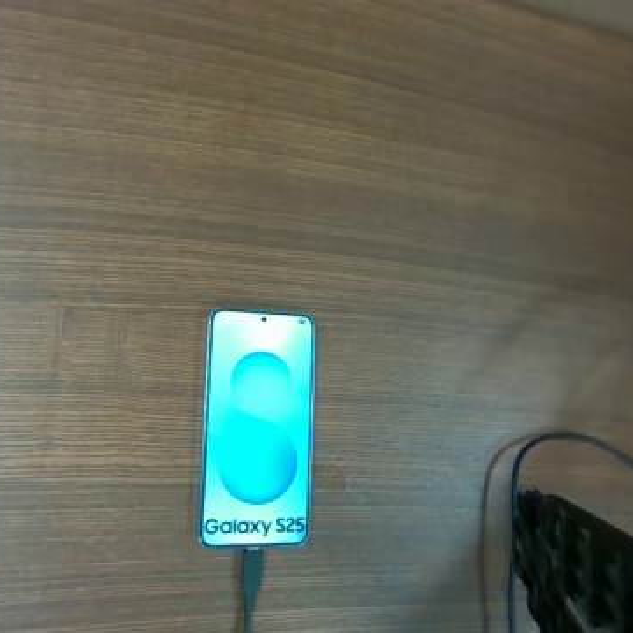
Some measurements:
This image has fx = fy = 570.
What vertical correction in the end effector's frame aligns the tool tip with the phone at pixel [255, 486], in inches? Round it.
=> down 7 inches
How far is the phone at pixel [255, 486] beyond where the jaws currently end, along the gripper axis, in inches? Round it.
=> approx. 8 inches
